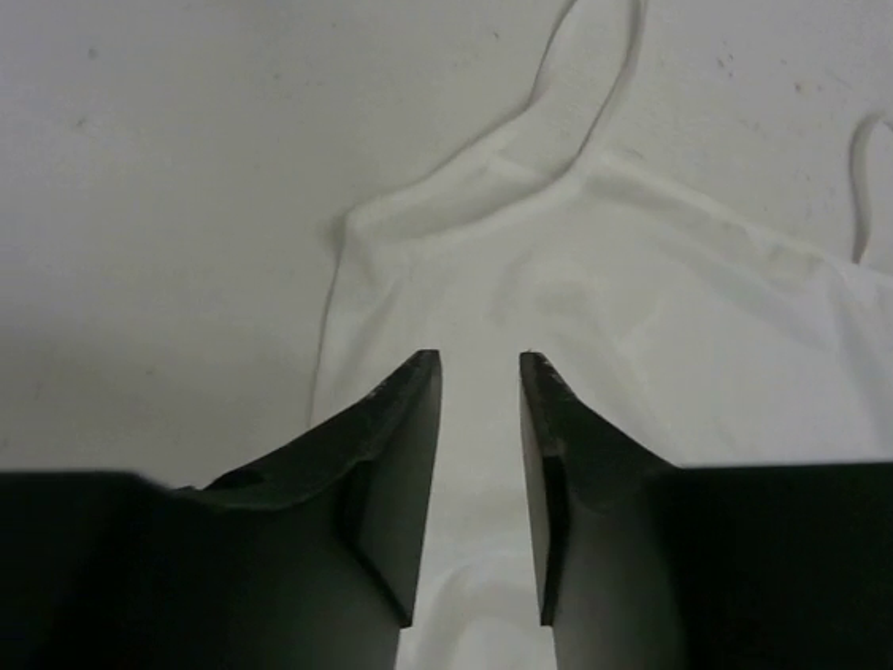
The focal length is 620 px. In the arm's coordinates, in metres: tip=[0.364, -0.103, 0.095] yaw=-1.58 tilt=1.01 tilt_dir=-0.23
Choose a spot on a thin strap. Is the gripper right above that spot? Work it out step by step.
Thin strap: pixel (638, 32)
Spot straight below the gripper: (409, 364)
Error right in the image ≈ 0.098 m
Error up in the image ≈ 0.143 m
Image right, in the arm's axes = (cos(yaw), sin(yaw)) = (cos(-1.58), sin(-1.58)) = (-0.009, -1.000)
Image up, in the arm's axes = (-sin(yaw), cos(yaw)) = (1.000, -0.009)
Move = error right × image right + error up × image up = 0.098 × (-0.009, -1.000) + 0.143 × (1.000, -0.009) = (0.142, -0.099) m
Goal = tip + move = (0.364, -0.103) + (0.142, -0.099) = (0.506, -0.202) m
Length of the move = √(0.142² + (-0.099)²) = 0.173 m
Lined up (within 0.02 m)? 0.173 ≥ 0.02, so no
